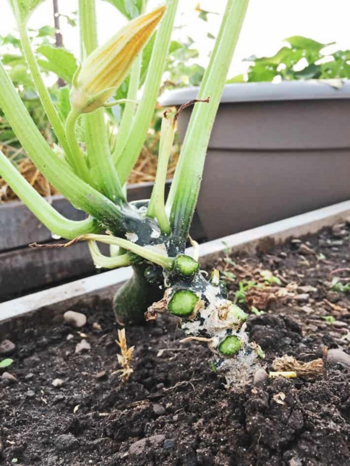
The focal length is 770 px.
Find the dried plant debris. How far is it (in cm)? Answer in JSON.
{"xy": [124, 357], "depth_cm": 84.0}
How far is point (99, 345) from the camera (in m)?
0.942
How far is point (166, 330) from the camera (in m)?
0.966
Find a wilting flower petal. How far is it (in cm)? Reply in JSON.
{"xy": [111, 63], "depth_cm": 62.2}
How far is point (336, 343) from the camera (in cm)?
88.0
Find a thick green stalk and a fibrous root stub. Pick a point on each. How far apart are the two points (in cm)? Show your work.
Thick green stalk: pixel (43, 89), depth ≈ 70.3 cm
Fibrous root stub: pixel (214, 328), depth ≈ 69.9 cm
Difference in the image plane ≈ 26.8 cm
Depth difference = 70.3 - 69.9 = 0.4 cm
Straight-line distance = √(difference in the image plane² + depth difference²) = √(26.8² + 0.4²) = 26.8 cm
